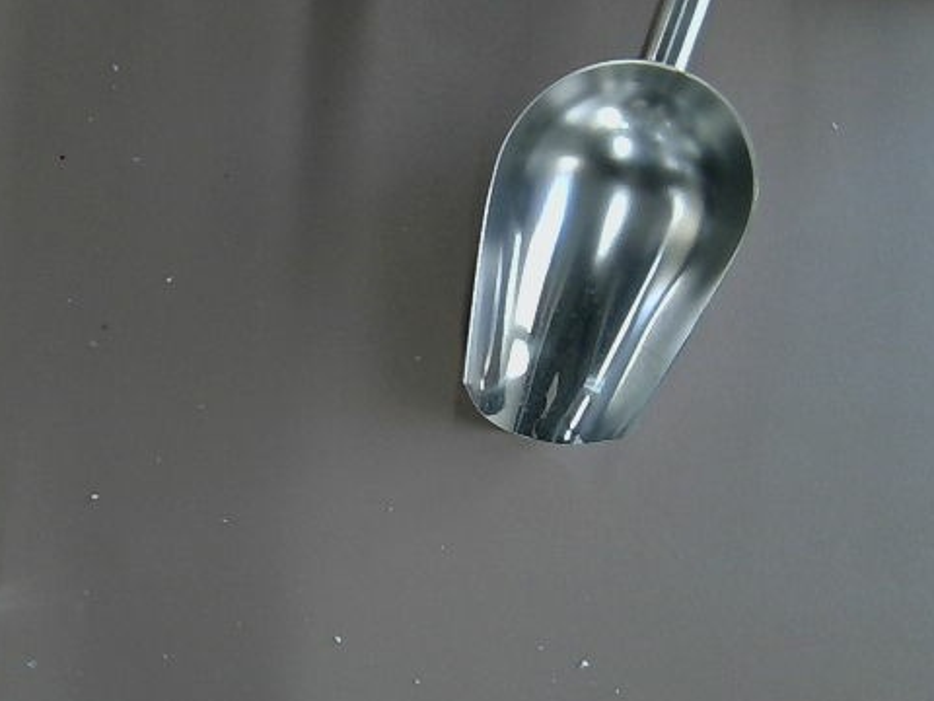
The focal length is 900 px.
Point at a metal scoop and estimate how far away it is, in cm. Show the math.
Pixel: (623, 184)
Edge pixels: (502, 144), (746, 225)
Apparent size = sqrt((746 - 502)^2 + (225 - 144)^2) = 257 px
Real size: about 9.6 cm
Depth = focal length * real size / apparent size = 900 * 9.6 / 257 = 33.6 cm
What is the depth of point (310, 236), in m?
0.38
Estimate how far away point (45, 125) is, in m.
0.38
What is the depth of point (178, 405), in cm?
37.8
